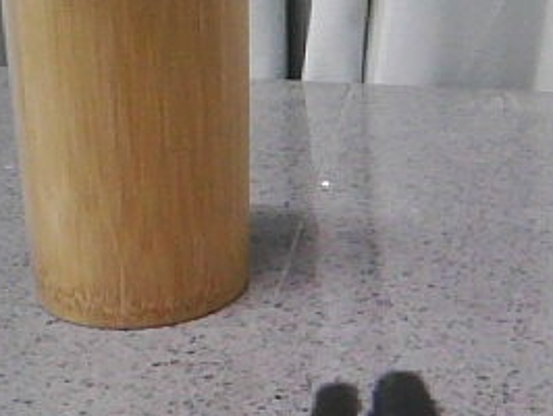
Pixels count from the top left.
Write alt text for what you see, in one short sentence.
A cylindrical container stands on a speckled, shiny surface with pale fabric behind it.
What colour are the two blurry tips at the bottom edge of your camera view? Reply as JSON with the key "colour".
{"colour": "black"}
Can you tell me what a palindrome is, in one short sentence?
A palindrome is a word or phrase that reads the same forwards and backwards.
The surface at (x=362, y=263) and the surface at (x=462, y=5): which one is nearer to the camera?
surface at (x=362, y=263)
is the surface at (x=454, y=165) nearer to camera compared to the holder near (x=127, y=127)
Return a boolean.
False
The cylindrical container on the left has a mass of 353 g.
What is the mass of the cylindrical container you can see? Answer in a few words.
353 g.
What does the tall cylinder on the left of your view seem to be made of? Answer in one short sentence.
It seems to be made of bamboo or a similar wood.
